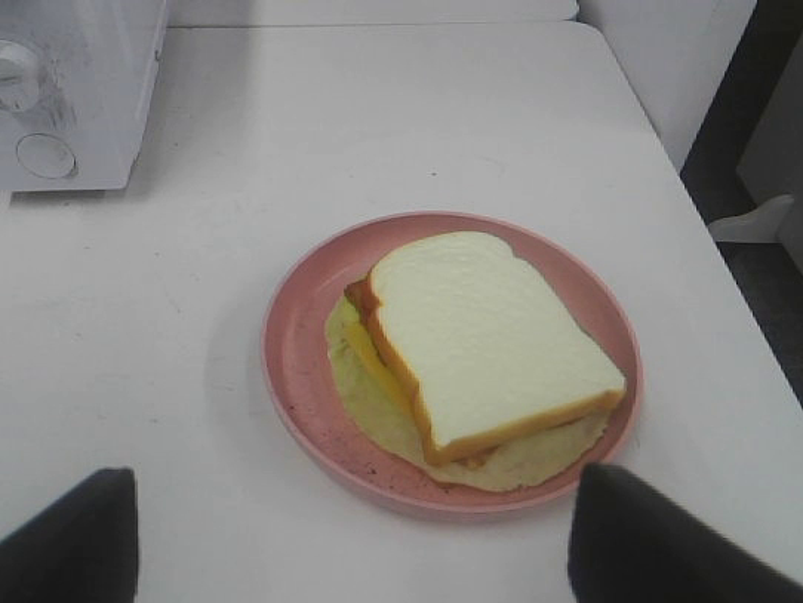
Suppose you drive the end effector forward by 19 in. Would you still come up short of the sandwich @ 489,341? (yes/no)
No
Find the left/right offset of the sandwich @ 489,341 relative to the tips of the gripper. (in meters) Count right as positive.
0.075
